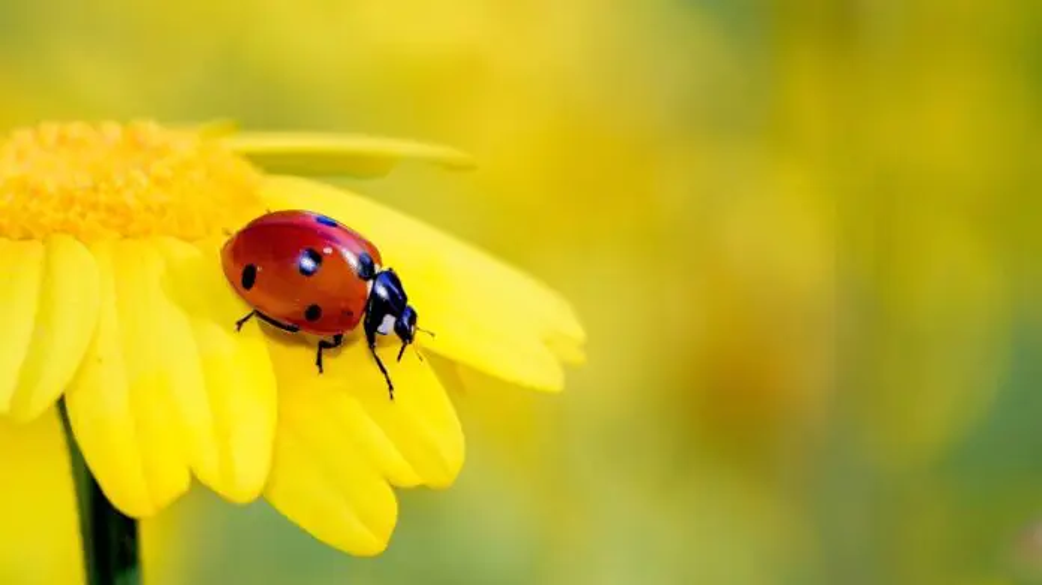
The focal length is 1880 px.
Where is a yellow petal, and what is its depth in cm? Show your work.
Pixel: (455, 288)
Opposite edges: (279, 177), (572, 356)
Apparent size = √((572 - 279)² + (356 - 177)²) = 343 px
Actual size ≈ 1.3 cm
Depth = focal length · actual size / apparent size = 1880 · 1.3 / 343 = 7.1 cm
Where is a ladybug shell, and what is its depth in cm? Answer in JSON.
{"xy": [300, 270], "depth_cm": 6.6}
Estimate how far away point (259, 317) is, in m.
0.065
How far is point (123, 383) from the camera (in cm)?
6.0
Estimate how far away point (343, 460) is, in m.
0.061
